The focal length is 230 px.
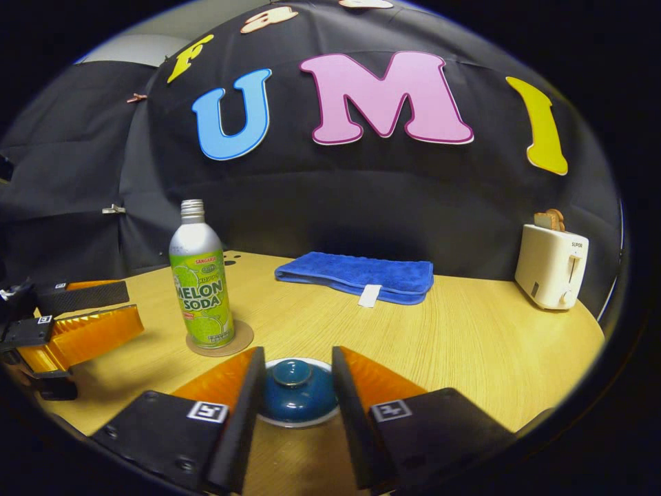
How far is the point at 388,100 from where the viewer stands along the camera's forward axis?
15.30 inches

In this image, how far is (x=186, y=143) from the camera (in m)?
0.653

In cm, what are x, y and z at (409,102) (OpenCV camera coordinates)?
(19.4, -36.7, 37.4)

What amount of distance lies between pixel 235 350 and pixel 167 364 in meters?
0.093

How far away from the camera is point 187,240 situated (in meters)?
0.187

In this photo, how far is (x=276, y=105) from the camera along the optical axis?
0.490m

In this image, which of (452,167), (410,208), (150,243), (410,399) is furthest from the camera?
(150,243)

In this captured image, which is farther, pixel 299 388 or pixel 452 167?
pixel 452 167

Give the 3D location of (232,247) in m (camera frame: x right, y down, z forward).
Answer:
(-0.370, -0.003, 0.775)

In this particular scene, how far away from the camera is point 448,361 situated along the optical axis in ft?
0.686

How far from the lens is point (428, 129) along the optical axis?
1.269ft

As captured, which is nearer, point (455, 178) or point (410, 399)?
point (410, 399)

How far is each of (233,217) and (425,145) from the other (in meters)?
0.644

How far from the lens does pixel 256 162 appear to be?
588 millimetres

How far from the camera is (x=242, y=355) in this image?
0.118 m

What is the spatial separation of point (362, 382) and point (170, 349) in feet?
0.865

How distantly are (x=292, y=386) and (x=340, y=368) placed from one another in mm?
31

